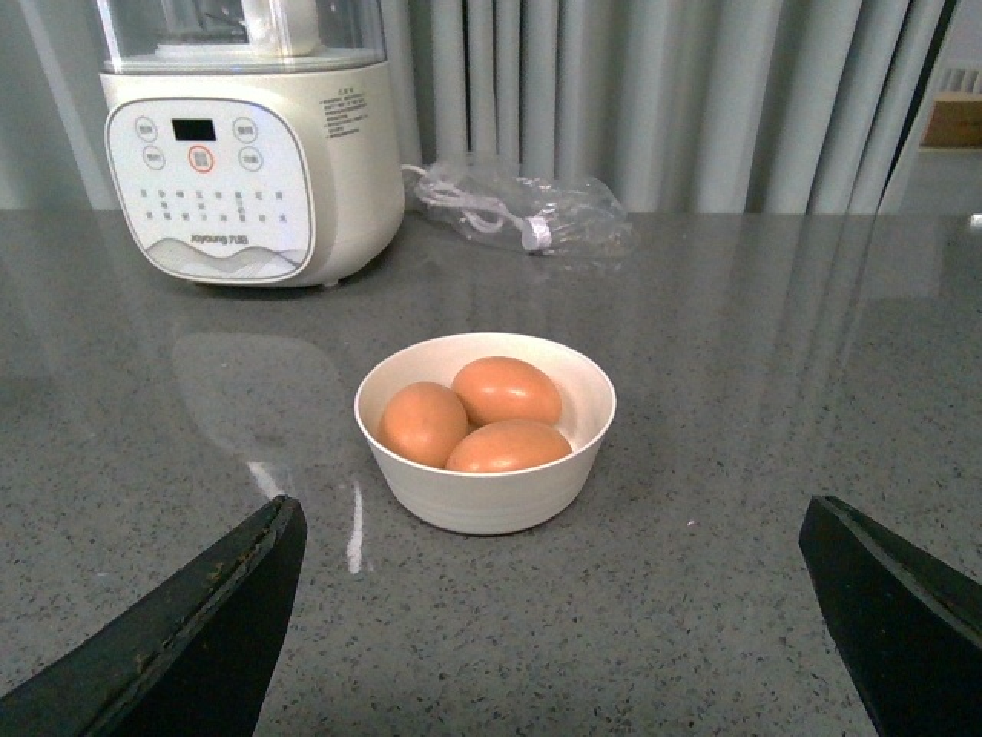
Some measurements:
the white bowl located at 485,502 lateral position vs fingertips - Left 1.1 cm
gripper advance to level with the white bowl located at 485,502 - 10.8 cm
